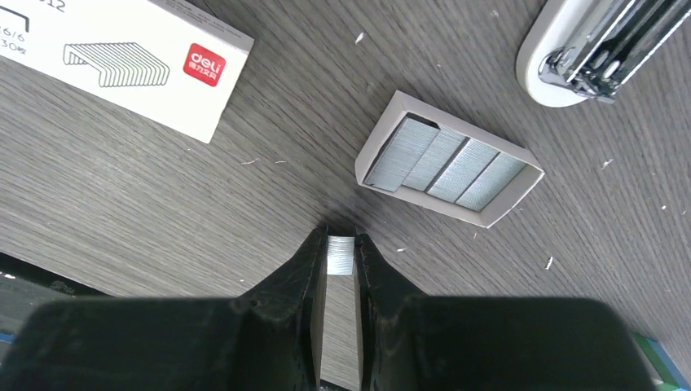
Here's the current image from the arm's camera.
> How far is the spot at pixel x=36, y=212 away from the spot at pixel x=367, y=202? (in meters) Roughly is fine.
0.13 meters
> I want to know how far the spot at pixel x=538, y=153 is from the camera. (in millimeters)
127 millimeters
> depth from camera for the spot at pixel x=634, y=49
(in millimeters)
87 millimeters
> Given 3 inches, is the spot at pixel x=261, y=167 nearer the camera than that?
No
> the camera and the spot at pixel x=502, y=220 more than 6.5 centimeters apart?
Yes
